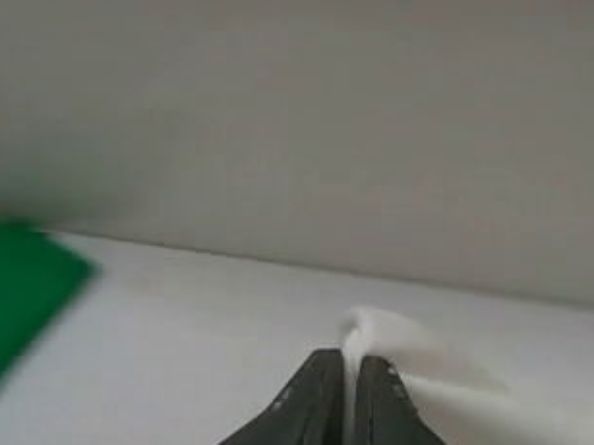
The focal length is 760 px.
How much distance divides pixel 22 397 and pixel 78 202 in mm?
218

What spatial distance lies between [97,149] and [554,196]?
44.5 centimetres

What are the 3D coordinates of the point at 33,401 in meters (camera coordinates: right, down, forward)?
(-0.273, 0.188, 0.809)

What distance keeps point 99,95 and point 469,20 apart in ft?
1.160

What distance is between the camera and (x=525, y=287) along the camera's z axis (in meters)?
0.705

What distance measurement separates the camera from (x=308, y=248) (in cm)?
78.5

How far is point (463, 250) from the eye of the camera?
2.298ft

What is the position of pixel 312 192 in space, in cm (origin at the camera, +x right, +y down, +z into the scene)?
(1.6, -2.7, 71.6)

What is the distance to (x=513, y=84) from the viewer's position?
549 millimetres

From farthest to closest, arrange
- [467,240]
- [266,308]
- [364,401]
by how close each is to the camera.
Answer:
[266,308], [467,240], [364,401]

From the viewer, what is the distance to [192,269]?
86.8 cm

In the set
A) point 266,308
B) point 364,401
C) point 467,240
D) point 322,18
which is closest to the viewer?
point 364,401

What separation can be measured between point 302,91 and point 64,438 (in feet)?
1.381

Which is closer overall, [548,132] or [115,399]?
[548,132]

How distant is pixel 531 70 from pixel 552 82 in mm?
18

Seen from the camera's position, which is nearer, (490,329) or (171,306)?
(490,329)

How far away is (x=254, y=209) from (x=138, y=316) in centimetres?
19.0

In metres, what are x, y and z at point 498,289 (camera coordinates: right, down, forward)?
(0.197, 0.065, 0.723)

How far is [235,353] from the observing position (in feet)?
2.541

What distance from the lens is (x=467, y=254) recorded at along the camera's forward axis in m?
0.703

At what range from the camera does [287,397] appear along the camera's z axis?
117 millimetres

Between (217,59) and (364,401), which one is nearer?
(364,401)

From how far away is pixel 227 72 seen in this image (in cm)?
64.2
